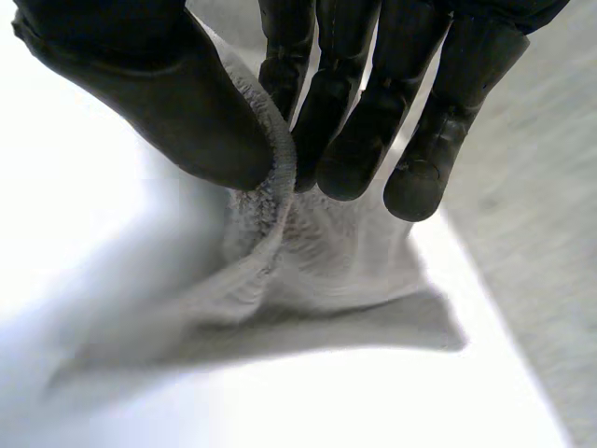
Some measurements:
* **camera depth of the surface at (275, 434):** 0.222 m.
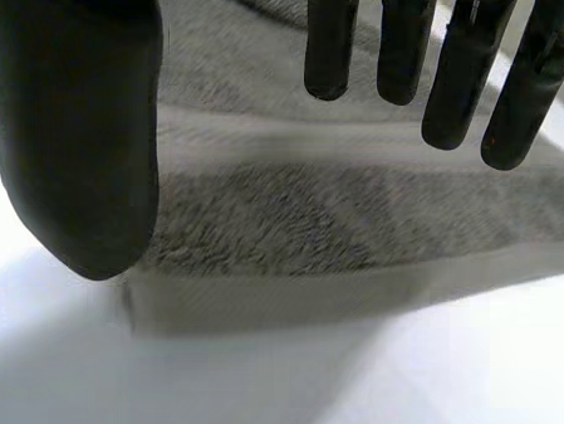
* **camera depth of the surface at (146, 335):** 0.133 m.
